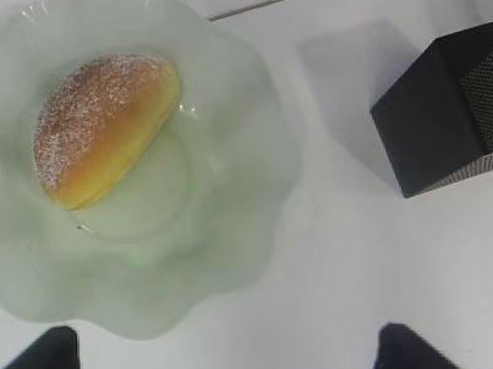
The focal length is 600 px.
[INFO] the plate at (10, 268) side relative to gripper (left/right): left
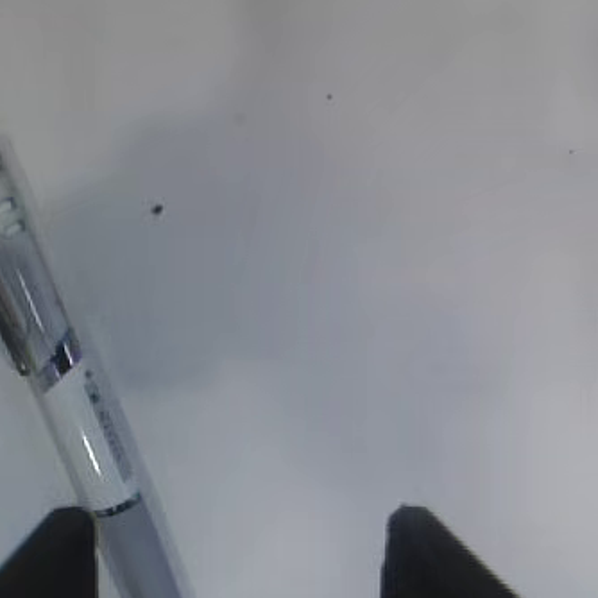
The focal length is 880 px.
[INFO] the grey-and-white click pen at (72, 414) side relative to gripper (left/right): left
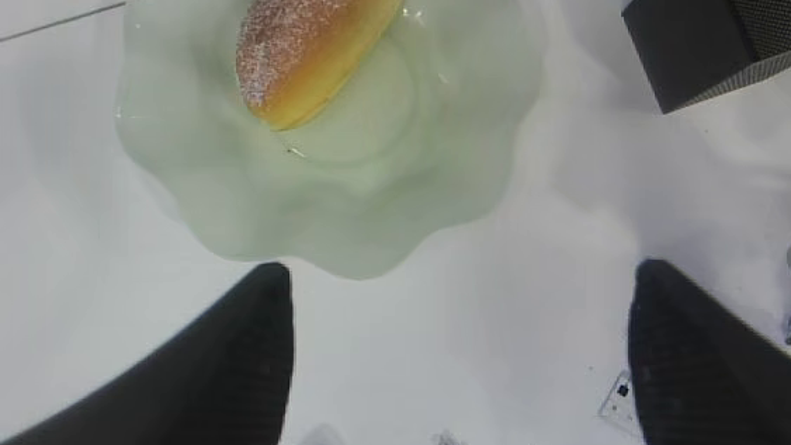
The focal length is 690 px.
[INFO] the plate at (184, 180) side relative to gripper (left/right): left
